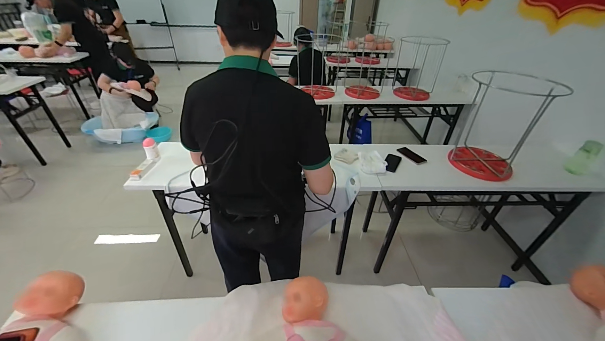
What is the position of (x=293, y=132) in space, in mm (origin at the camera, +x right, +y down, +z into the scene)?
(-27, -119, 805)

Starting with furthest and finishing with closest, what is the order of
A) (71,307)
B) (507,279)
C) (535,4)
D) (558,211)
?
1. (535,4)
2. (558,211)
3. (507,279)
4. (71,307)

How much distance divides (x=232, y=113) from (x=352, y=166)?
793mm

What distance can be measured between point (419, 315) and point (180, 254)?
133.6 cm

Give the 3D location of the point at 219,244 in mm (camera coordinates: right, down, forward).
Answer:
(-343, 307, 1055)

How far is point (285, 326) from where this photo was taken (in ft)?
2.11

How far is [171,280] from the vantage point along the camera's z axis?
5.417 feet

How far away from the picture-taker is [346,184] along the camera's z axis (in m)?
1.23

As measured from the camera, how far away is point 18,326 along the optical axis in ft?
2.00

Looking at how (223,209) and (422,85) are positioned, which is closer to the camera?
(223,209)

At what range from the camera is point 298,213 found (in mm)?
955

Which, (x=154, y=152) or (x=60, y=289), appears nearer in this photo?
(x=60, y=289)

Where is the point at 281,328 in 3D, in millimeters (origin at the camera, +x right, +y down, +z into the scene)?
(-54, 396, 638)

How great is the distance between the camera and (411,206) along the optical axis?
1478 millimetres

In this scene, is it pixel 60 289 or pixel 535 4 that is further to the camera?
pixel 535 4

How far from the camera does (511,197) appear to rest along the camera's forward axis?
1.84 m

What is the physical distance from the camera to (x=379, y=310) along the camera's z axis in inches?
28.47

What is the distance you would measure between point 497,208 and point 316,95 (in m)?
1.75

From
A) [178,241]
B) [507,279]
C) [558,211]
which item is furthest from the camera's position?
[558,211]

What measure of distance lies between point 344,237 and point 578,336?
0.96 m

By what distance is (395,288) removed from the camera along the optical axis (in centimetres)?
78.3

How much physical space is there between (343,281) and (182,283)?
1.04m

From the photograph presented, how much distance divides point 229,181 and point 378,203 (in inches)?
62.26
